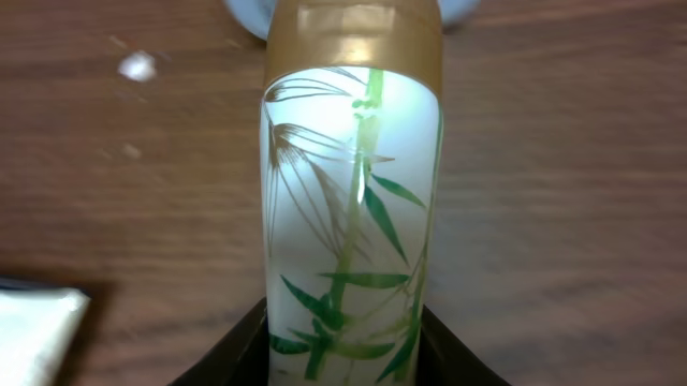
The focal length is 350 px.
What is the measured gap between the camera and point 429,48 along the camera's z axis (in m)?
0.08

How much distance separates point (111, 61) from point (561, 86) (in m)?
0.18

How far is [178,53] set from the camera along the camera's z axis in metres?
0.15

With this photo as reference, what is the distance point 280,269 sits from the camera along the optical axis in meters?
0.07

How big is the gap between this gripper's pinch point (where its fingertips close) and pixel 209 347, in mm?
49

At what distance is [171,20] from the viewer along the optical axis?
0.496 ft

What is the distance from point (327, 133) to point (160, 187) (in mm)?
91

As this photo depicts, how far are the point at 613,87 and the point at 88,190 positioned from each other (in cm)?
20.0

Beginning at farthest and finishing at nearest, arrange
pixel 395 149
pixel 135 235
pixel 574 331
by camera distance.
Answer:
1. pixel 135 235
2. pixel 574 331
3. pixel 395 149

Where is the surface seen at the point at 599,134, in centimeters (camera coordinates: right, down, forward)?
(9.1, -2.0, 12.2)

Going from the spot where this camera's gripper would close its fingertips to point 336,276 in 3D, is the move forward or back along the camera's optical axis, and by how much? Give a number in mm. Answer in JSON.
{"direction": "back", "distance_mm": 27}

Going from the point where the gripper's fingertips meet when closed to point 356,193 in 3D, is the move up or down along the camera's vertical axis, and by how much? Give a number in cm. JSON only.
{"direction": "up", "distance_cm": 3.4}

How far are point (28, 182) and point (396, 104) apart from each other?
150 millimetres

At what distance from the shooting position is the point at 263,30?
12.9 cm

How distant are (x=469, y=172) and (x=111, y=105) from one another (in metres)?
0.14

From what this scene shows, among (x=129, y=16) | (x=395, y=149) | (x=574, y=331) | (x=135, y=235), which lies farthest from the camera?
(x=129, y=16)

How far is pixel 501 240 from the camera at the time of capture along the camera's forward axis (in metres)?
0.12

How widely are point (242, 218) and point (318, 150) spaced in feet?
0.22

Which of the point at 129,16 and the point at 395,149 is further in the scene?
the point at 129,16

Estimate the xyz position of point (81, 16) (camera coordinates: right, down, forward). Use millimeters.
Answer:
(-118, -79, 156)

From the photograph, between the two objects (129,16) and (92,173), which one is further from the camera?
(129,16)

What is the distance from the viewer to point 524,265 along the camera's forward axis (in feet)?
0.37

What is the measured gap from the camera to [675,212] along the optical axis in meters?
0.11

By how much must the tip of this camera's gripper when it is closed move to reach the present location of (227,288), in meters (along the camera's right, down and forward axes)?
(-0.038, -0.002, 0.023)

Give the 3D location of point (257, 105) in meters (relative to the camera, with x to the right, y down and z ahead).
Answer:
(-0.033, -0.034, 0.136)

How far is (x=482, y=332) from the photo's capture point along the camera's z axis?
10.7 centimetres
